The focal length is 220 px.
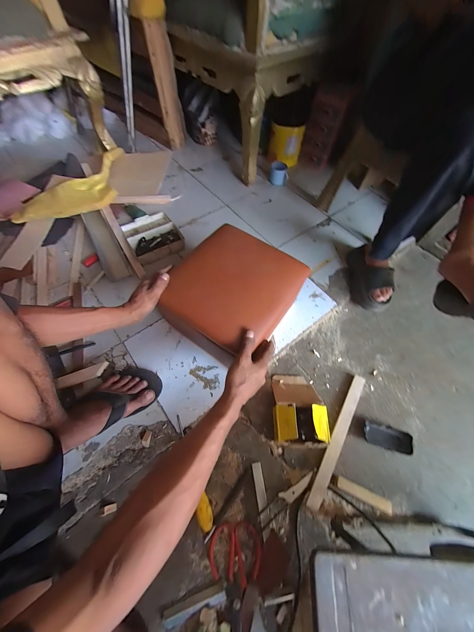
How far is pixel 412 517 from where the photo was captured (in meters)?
0.460

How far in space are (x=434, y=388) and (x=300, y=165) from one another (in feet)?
3.453

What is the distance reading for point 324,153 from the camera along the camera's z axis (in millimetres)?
1003

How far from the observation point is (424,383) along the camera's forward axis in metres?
0.610

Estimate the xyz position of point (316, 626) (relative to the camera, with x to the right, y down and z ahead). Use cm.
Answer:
(8.6, 33.4, 23.9)

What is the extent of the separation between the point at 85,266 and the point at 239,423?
26.58 inches

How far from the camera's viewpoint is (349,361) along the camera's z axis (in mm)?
635

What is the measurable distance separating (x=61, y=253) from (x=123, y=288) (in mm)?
266

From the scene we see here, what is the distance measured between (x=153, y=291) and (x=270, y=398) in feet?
1.294

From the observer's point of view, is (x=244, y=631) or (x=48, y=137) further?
(x=48, y=137)

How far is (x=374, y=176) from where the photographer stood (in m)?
0.969

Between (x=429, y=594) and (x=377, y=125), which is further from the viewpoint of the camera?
(x=377, y=125)

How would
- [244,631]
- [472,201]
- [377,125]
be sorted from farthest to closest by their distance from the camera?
[377,125]
[472,201]
[244,631]

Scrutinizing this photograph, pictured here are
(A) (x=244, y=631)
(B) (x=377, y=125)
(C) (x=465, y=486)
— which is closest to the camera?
(A) (x=244, y=631)

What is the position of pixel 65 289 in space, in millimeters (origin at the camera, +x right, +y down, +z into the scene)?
(-525, -81, 680)

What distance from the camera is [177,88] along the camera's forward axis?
38.12 inches

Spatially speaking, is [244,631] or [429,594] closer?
[429,594]

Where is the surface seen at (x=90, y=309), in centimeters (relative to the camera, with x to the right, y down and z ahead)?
(-28.4, -1.2, 43.1)

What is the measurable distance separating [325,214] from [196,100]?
0.780 meters

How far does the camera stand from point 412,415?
563 mm

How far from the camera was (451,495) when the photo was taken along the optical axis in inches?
19.31

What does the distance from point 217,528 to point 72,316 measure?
1.639ft

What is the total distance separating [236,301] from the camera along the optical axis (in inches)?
19.29
